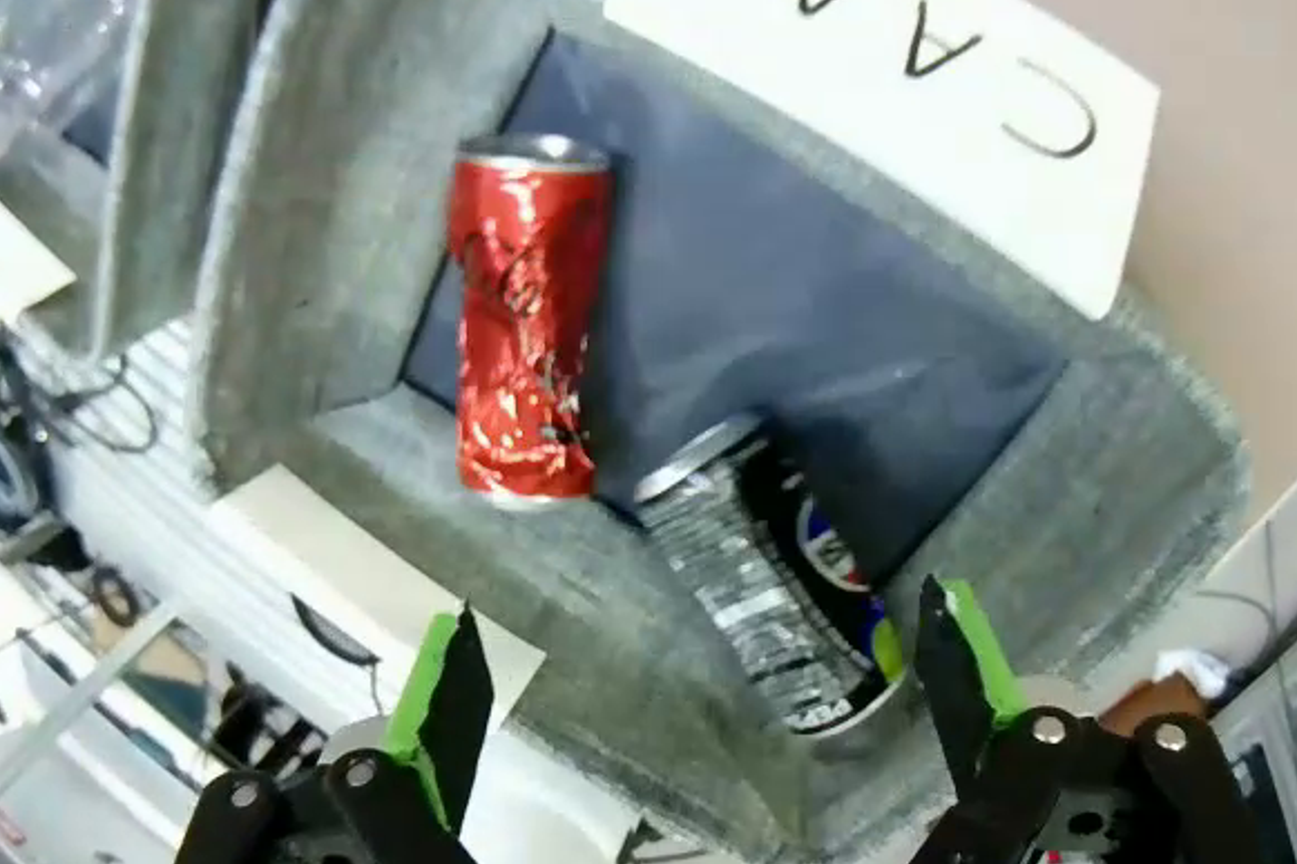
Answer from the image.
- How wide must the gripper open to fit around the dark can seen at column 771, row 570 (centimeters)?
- 5.5 centimeters
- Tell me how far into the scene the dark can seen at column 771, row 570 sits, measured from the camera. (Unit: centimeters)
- 27.9 centimeters
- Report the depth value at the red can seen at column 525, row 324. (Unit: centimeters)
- 25.3 centimeters
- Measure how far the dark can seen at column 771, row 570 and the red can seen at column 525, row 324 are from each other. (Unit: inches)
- 4.6 inches
